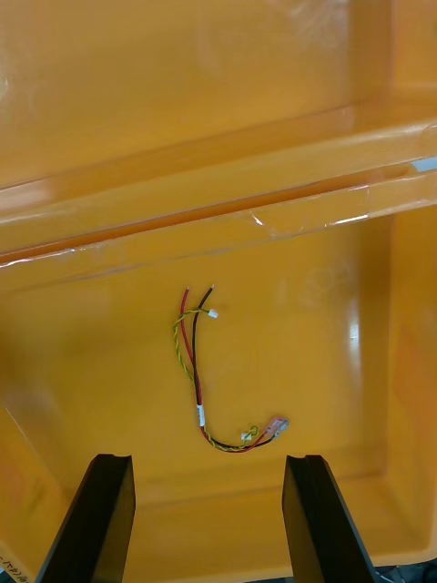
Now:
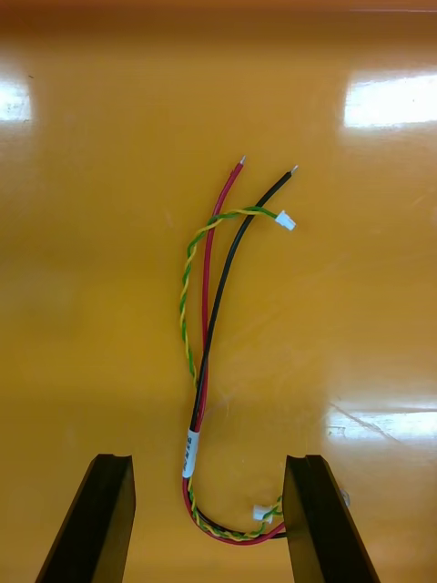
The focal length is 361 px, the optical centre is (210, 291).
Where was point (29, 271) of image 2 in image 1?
[103, 351]
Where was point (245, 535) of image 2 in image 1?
[238, 447]
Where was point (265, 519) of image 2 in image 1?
[246, 438]
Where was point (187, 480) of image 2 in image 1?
[202, 427]
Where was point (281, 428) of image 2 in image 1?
[243, 395]
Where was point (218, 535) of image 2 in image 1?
[226, 449]
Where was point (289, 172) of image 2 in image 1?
[211, 288]
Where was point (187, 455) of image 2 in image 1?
[199, 415]
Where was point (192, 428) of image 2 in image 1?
[198, 403]
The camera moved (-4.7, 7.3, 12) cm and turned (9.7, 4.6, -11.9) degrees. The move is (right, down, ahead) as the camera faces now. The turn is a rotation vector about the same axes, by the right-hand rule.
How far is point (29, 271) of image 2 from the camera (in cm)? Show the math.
Same point in image 1: (103, 351)
Lens distortion: small
With the camera's turn undone = (103, 351) rotated by (-9.7, -4.6, 11.9) degrees = (48, 390)
Parallax in y = 390 - 271 = 119 px
Pixels from centre = 390 - 291 = 99 px
Depth = (focal length × move down - pixels from centre × move ahead) / parallax = (361 × 7.3 - 99 × 12) / 119 = (2635.3 - 1188) / 119 = 1447.3 / 119 = 12.2 cm
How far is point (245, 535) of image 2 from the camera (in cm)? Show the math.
Same point in image 1: (238, 447)
Lens distortion: small
With the camera's turn undone = (238, 447) rotated by (-9.7, -4.6, 11.9) degrees = (168, 525)
Parallax in x = 168 - 245 = -77 px
Pixels from centre = 168 - 210 = -42 px
Depth = (focal length × move right - pixels from centre × move ahead) / parallax = (361 × (-4.7) - (-42) × 12) / (-77) = (-1696.7 - (-504)) / (-77) = -1192.7 / (-77) = 15.5 cm
